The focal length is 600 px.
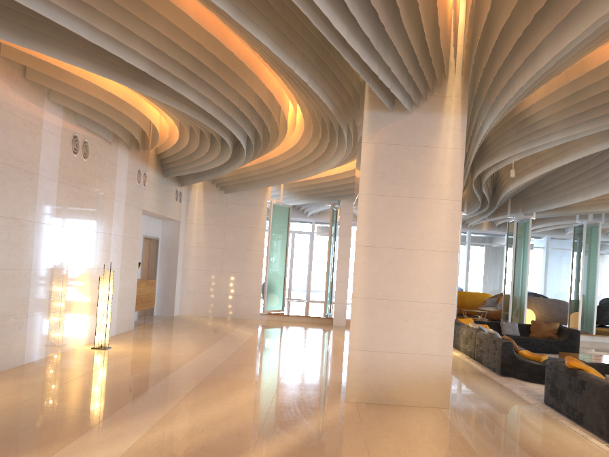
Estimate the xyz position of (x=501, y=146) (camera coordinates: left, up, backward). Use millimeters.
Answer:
(-3111, 1294, -9490)

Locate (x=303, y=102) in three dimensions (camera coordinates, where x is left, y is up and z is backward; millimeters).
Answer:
(11, 1734, -8401)

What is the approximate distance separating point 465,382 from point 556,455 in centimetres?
355

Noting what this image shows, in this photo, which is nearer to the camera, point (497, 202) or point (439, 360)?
point (439, 360)

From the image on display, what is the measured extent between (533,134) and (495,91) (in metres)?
2.15

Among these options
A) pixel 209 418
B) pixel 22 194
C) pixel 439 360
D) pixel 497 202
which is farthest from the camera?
pixel 497 202

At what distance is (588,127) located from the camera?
291 inches

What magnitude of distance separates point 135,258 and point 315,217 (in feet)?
39.1

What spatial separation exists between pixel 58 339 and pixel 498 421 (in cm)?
657

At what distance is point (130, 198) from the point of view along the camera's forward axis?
1241 centimetres

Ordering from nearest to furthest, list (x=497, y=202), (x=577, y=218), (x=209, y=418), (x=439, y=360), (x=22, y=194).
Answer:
(x=209, y=418) < (x=439, y=360) < (x=22, y=194) < (x=497, y=202) < (x=577, y=218)

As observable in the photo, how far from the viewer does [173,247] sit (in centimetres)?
1666

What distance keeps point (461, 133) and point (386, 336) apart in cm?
262

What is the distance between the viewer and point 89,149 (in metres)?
10.2

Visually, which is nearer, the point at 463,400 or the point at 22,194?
the point at 463,400

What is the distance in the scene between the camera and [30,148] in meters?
8.22

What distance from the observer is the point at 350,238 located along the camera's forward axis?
55.2ft

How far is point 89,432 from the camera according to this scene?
5.29 meters

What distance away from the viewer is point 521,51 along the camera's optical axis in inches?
220

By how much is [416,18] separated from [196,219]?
12228 millimetres

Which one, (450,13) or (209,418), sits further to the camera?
(450,13)

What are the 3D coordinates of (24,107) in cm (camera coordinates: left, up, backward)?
(361, 156, -801)

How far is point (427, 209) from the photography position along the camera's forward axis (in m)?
7.24
